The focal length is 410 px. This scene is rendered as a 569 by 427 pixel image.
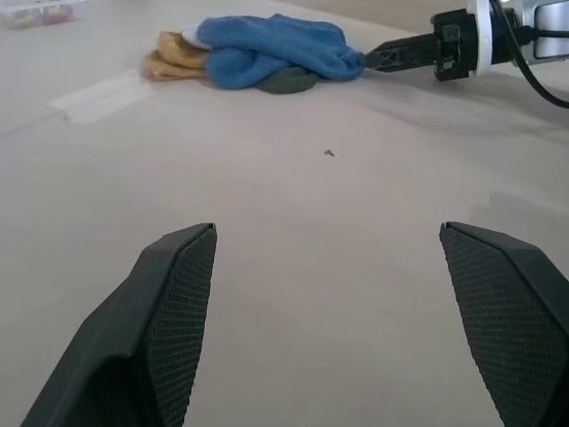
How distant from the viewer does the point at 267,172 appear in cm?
27.1

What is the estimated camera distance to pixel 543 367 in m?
0.06

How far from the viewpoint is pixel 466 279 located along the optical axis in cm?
9.0

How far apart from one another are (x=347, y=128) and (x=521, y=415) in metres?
0.27

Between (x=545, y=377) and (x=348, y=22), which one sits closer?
(x=545, y=377)

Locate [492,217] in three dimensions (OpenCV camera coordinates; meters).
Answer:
(0.125, 0.003, 0.239)

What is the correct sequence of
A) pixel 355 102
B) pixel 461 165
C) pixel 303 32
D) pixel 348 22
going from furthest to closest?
pixel 348 22
pixel 303 32
pixel 355 102
pixel 461 165

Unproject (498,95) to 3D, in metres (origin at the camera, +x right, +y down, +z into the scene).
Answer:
(0.193, -0.107, 0.357)

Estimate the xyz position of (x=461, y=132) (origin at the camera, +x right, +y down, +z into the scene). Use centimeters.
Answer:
(13.8, -6.3, 30.9)

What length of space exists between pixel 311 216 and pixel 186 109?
16.9cm

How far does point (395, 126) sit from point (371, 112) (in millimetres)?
28

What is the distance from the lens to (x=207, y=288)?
0.312 feet

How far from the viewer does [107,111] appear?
338mm

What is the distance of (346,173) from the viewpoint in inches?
10.60

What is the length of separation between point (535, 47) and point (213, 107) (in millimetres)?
274

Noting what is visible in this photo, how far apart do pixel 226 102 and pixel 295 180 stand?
127 mm

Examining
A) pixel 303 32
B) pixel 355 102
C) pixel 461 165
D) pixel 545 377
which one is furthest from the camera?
pixel 303 32

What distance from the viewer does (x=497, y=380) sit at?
0.249 ft

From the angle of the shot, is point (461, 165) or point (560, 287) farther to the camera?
point (461, 165)

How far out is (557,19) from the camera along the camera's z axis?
311 mm

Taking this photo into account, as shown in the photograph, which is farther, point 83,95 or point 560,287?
point 83,95

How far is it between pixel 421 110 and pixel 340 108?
68 millimetres

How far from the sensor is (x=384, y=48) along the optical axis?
14.50 inches
